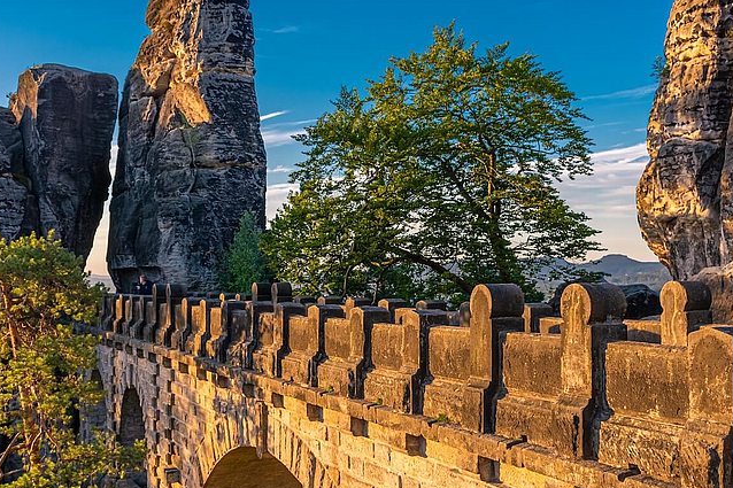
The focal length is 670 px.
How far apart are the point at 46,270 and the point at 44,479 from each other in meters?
4.24

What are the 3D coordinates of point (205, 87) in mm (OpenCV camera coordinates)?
(-7190, -6936, 29517)

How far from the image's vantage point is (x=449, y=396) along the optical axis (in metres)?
5.90

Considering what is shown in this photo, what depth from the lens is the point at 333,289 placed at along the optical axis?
20873 millimetres

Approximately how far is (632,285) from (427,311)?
1165 cm

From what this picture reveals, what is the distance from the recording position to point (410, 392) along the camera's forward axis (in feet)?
21.0

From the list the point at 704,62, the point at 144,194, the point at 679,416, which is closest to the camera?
the point at 679,416

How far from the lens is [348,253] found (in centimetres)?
2048

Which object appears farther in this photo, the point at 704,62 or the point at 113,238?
the point at 113,238

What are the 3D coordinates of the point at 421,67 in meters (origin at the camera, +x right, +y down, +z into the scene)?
(1.77, -5.79, 22.18)

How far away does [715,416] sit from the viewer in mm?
3896

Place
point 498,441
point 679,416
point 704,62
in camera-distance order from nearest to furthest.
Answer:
point 679,416 → point 498,441 → point 704,62

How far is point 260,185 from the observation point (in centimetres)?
3120

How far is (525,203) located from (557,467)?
52.7 ft

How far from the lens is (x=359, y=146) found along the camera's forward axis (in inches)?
845

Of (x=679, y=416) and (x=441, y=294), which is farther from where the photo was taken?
(x=441, y=294)

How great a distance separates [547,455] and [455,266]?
16366 mm

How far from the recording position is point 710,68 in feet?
51.3

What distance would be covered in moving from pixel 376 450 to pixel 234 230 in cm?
2388

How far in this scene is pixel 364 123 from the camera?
21503 mm

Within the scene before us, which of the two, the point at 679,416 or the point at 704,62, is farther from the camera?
the point at 704,62

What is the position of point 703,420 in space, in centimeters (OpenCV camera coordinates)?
(197, 104, 397)

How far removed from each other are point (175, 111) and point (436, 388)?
2760 centimetres
